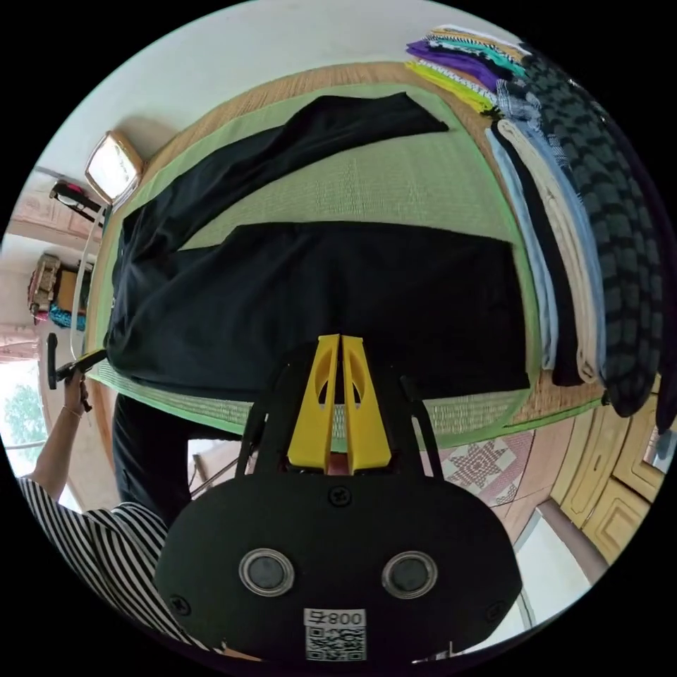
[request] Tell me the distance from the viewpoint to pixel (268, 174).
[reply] 8.0 inches
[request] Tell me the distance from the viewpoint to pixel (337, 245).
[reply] 7.1 inches
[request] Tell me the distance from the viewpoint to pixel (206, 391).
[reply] 8.0 inches
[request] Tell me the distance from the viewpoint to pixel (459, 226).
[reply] 6.3 inches
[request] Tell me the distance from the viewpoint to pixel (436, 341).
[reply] 6.1 inches
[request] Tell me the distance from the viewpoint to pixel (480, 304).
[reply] 5.9 inches
